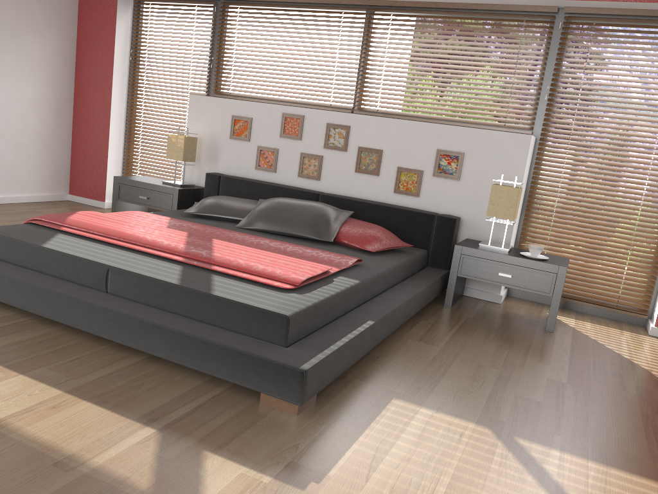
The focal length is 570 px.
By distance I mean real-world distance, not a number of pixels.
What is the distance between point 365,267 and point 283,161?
1.79 m

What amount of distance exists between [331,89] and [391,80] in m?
0.55

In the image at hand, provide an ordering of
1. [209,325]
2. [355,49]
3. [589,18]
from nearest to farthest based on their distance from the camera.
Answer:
[209,325], [589,18], [355,49]

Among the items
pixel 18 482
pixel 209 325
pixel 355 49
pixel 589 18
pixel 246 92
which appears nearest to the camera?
pixel 18 482

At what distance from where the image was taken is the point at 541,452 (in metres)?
2.05

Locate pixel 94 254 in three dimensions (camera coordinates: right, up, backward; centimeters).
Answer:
(-111, -4, -270)

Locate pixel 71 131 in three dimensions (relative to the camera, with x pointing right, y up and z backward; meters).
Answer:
(-2.60, 1.17, -5.77)

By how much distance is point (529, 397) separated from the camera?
252 centimetres

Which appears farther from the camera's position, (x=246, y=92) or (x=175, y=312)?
(x=246, y=92)

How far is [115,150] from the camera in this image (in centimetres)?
568

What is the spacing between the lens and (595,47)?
3972 mm

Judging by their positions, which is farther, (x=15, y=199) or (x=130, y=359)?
(x=15, y=199)

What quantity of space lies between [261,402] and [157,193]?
304cm

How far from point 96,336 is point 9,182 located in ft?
11.4

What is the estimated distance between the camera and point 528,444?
82.7 inches

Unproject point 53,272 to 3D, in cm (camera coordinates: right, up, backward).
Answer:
(-130, -12, -269)

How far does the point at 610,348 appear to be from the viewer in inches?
134

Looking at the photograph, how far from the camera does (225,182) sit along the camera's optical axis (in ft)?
15.5

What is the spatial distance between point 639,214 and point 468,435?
8.76 ft

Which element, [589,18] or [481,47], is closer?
[589,18]

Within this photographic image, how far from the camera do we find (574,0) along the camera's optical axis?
378cm

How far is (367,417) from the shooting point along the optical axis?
2134mm

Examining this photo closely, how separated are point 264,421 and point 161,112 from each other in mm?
4212
